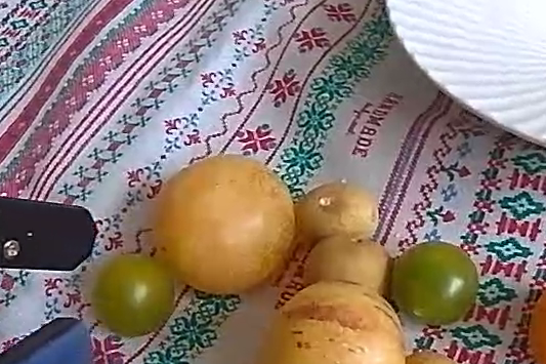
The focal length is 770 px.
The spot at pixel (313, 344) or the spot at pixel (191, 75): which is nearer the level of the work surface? spot at pixel (191, 75)
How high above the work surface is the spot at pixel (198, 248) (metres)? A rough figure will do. 0.02
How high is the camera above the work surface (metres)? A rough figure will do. 0.22
